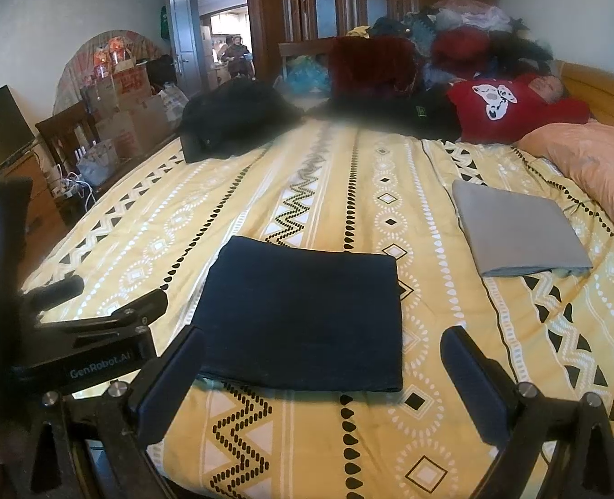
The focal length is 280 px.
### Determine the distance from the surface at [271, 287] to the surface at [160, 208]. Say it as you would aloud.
forty-nine centimetres

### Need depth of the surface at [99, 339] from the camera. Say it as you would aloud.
eleven centimetres

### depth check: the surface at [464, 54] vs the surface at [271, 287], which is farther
the surface at [464, 54]

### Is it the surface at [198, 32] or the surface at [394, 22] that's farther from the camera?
the surface at [198, 32]

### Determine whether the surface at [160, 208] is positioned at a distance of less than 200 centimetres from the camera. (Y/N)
Y

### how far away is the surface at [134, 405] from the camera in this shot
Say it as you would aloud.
six centimetres

